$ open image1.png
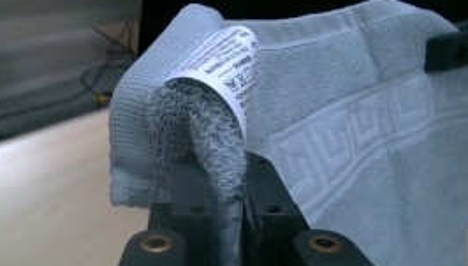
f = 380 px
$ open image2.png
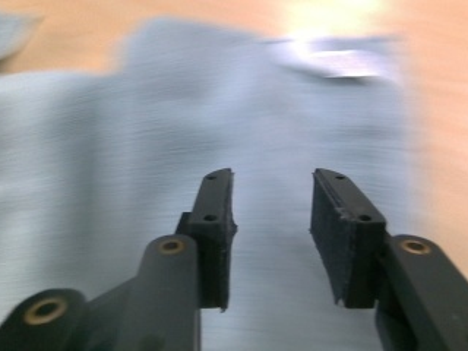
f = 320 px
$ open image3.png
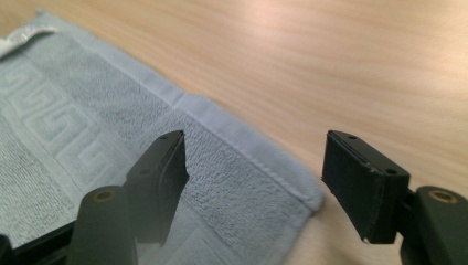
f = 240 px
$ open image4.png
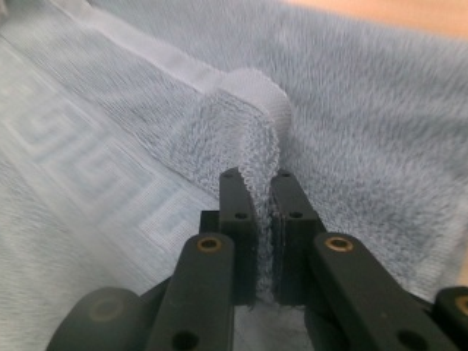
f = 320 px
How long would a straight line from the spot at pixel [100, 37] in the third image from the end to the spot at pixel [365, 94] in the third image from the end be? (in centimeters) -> 26.0 cm
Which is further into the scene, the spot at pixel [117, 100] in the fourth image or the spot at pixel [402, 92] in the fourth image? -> The spot at pixel [117, 100] in the fourth image
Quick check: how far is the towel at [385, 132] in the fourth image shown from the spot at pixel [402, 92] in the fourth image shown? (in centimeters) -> 2.1 cm
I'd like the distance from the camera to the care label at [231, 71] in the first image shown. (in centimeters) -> 11.6 cm
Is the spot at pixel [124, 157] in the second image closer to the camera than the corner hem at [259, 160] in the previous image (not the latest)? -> No
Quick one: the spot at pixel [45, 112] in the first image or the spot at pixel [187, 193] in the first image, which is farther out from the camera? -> The spot at pixel [45, 112] in the first image
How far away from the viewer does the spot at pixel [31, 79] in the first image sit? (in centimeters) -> 164.7 cm
